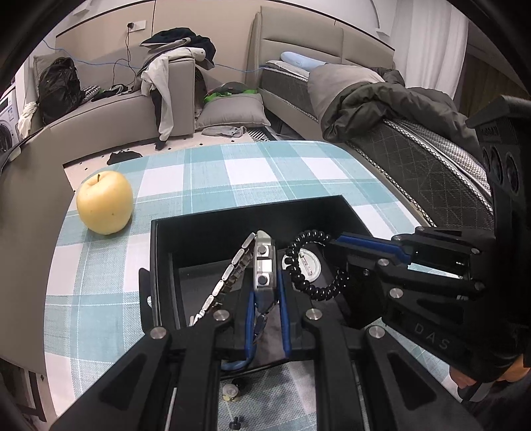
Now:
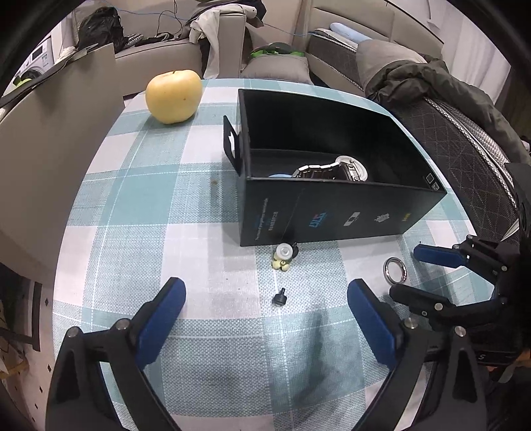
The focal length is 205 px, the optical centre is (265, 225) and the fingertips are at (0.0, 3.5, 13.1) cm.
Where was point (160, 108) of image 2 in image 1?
[93, 224]
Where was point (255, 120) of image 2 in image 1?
[183, 239]
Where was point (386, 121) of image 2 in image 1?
[336, 202]
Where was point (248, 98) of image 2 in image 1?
[165, 228]
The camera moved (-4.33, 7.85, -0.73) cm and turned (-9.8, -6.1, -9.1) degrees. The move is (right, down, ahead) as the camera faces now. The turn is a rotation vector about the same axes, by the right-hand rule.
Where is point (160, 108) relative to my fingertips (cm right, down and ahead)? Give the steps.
Match in image 1: (93, 224)
Lens distortion: too large to triangulate
Depth by eye ≈ 18.6 cm
Right of the camera ≈ -12.2 cm
Down from the camera ≈ -13.6 cm
Offset = (right, down, depth) − fingertips = (-12.2, -13.6, 18.6) − (0.0, 3.5, 13.1) = (-12.2, -17.1, 5.5) cm
Between the fingers? no
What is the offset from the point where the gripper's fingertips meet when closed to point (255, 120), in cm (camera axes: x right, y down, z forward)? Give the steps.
Match in image 1: (183, 239)
Lens distortion: too large to triangulate
Depth by eye ≈ 17.7 cm
Right of the camera ≈ -0.9 cm
Down from the camera ≈ -10.1 cm
Offset = (right, down, depth) − fingertips = (-0.9, -10.1, 17.7) − (0.0, 3.5, 13.1) = (-0.9, -13.6, 4.6) cm
Between the fingers? no
